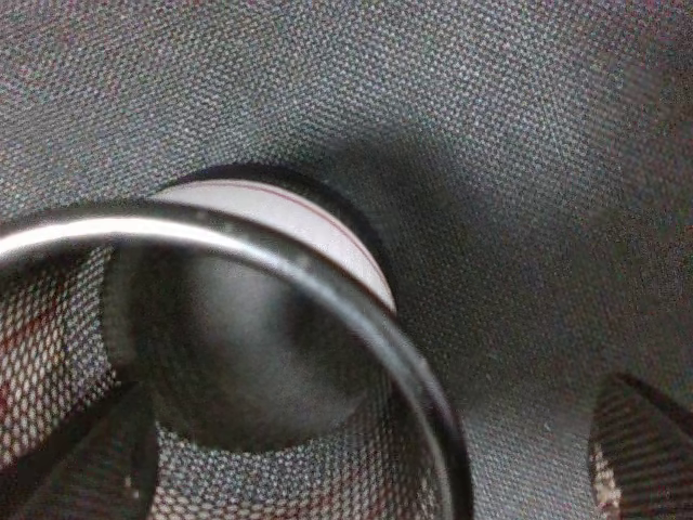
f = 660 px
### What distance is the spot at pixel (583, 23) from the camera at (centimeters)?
It's 16.7 cm away.

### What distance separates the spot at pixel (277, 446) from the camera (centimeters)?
I'd estimate 18.3 cm.

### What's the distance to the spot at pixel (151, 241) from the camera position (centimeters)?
I'd say 8.1 cm.

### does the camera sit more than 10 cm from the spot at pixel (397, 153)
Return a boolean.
True

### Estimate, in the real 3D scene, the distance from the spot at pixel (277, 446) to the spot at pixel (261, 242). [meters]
That's roughly 0.116 m.

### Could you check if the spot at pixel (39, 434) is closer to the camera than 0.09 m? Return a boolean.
False

